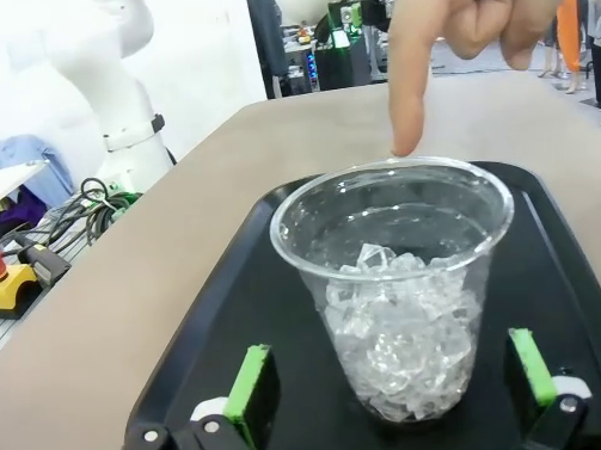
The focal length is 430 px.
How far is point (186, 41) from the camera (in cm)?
155.4
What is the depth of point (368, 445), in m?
0.185
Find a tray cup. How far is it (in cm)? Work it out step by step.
Location: (392, 239)
Opposite edges: (362, 165), (472, 366)
Apparent span = √((472 − 362)² + (366 − 165)²) = 229 px
Actual span ≈ 10.6 cm
Depth = focal length × actual span / apparent span = 430 × 10.6 / 229 = 19.9 cm
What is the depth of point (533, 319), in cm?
23.8
